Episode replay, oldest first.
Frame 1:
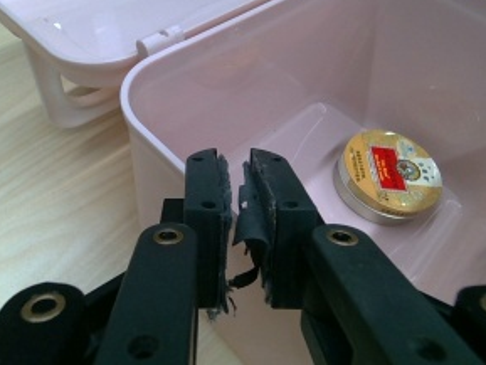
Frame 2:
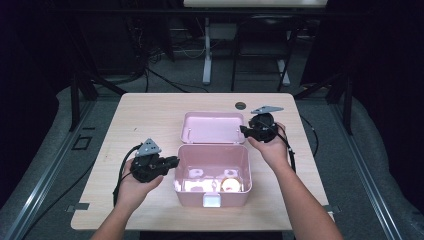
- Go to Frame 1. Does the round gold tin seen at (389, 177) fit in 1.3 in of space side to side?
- no
